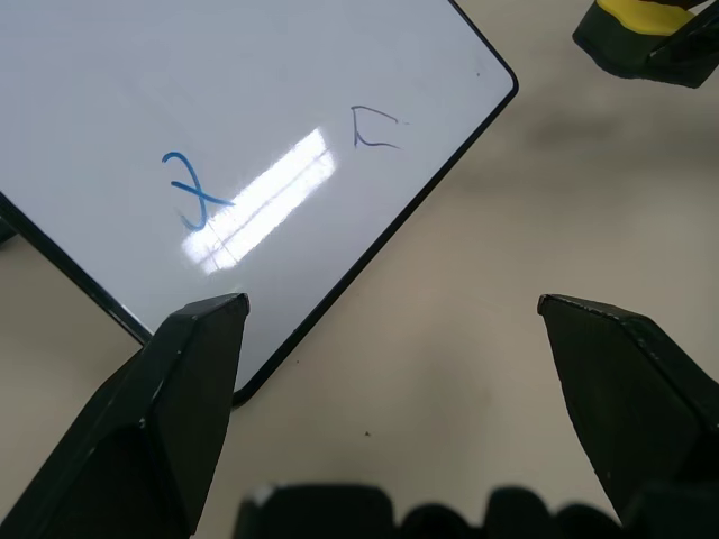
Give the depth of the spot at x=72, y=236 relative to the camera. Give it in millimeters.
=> 156
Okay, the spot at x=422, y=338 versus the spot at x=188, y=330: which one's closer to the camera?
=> spot at x=188, y=330
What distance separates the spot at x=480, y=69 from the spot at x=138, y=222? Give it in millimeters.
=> 221
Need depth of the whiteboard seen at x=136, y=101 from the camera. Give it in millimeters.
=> 177
